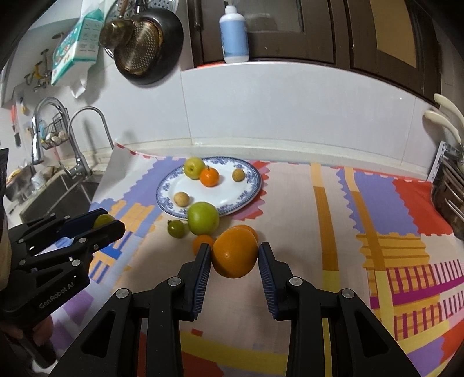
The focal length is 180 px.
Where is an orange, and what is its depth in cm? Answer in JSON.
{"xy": [234, 255], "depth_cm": 10.6}
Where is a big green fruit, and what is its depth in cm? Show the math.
Pixel: (202, 214)
Edge pixels: (201, 201), (205, 234)
Apparent span = √((205 - 201)² + (234 - 201)²) = 33 px
True span ≈ 4.5 cm
Depth = focal length · true span / apparent span = 180 · 4.5 / 33 = 24.5 cm
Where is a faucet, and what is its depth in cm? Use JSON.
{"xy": [83, 162], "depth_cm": 51.0}
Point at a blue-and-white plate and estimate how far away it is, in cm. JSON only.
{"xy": [231, 195], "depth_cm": 34.1}
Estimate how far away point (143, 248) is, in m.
0.256
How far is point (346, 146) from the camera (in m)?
0.358
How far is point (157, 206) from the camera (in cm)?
33.7
